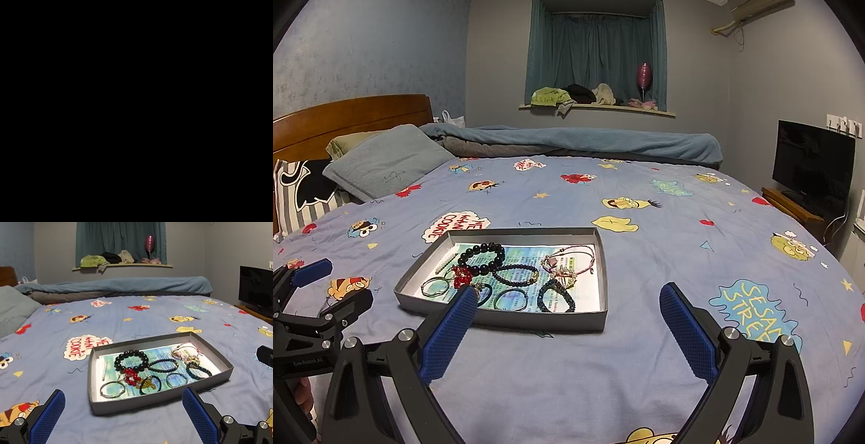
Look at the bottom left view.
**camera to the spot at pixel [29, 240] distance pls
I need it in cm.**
Looks like 148.9 cm.

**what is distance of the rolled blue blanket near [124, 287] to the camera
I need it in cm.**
Roughly 118.8 cm.

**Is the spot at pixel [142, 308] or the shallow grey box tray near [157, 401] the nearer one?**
That's the shallow grey box tray near [157, 401].

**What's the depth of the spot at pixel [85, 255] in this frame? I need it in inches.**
The camera is 82.9 in from the spot at pixel [85, 255].

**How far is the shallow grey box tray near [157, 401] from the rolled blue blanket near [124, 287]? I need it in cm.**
Straight line: 109.0 cm.

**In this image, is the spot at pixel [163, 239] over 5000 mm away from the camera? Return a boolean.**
False

